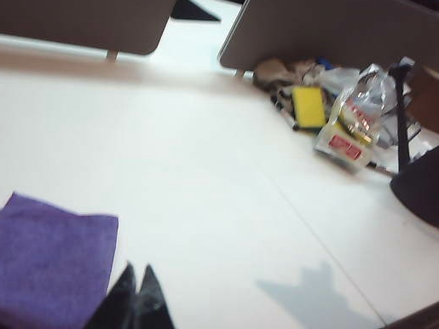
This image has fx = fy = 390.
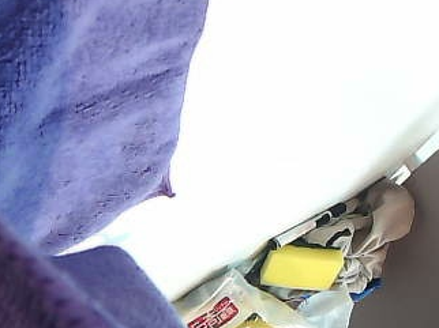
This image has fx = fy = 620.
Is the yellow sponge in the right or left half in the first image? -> right
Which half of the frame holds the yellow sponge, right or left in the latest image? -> right
